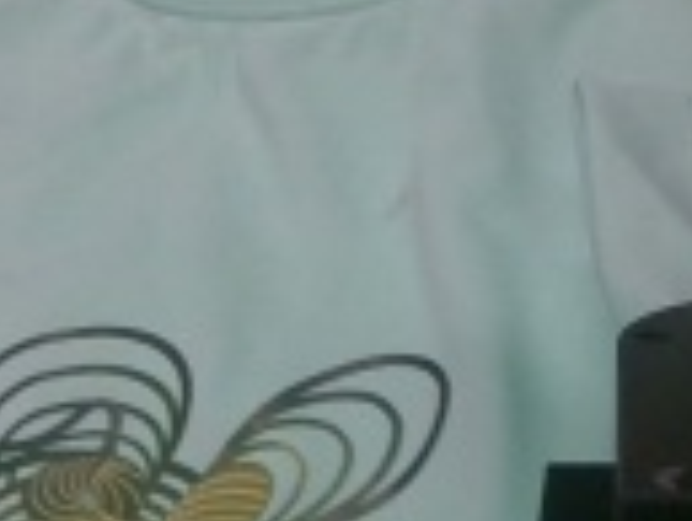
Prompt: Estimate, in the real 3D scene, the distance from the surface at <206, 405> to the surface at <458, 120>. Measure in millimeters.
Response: Approx. 62 millimeters

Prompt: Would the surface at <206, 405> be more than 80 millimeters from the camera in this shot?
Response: Yes

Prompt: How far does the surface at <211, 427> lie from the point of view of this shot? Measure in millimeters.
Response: Approx. 170 millimeters

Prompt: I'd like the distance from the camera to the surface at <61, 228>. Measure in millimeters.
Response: Approx. 202 millimeters

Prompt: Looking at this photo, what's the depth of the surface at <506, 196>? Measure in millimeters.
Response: Approx. 183 millimeters

